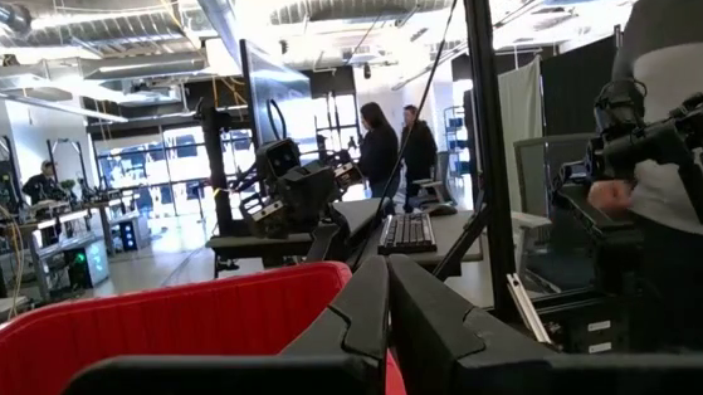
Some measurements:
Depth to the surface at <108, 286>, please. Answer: 154 in.
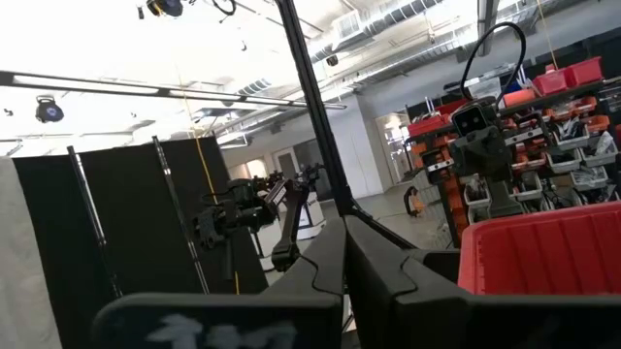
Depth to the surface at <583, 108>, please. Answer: 69 in.
